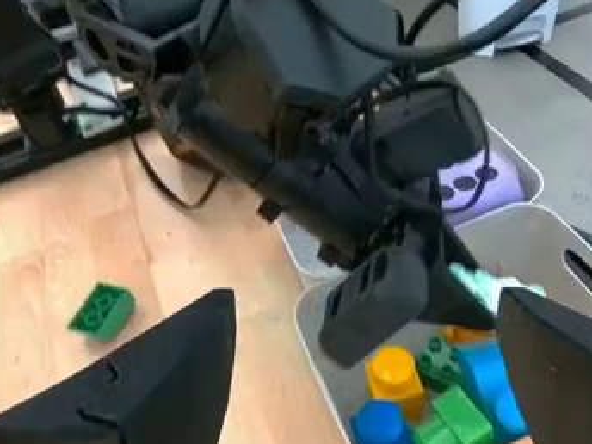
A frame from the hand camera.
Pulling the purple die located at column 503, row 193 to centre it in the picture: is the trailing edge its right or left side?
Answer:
right
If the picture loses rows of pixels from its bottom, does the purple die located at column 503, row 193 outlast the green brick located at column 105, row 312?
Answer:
yes
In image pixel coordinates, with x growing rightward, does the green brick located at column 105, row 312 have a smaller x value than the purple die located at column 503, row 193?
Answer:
yes
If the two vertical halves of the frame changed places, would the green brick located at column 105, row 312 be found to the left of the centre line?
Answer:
no
